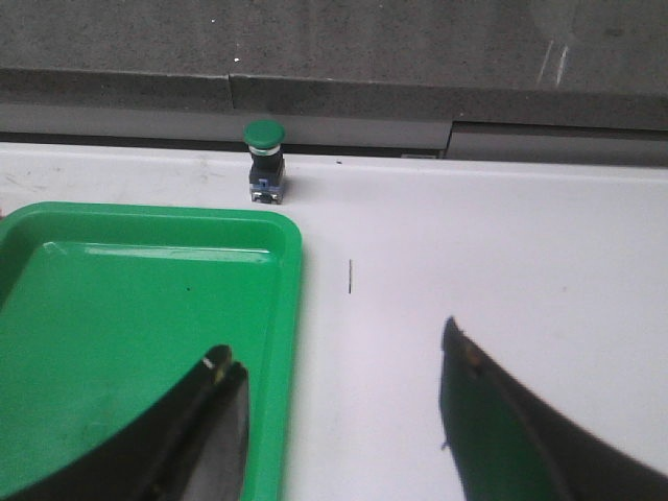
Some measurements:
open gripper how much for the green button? 3.6cm
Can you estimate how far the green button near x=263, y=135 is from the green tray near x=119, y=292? 18.4cm
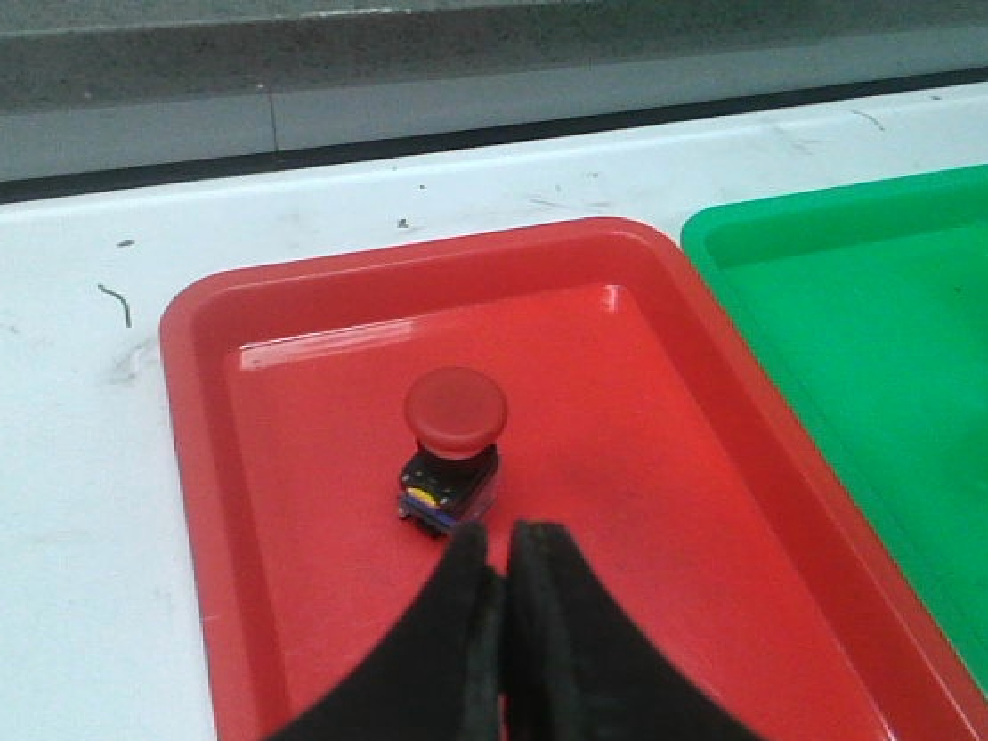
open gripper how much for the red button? 3.7cm
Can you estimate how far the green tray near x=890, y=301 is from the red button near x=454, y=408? 29.9cm
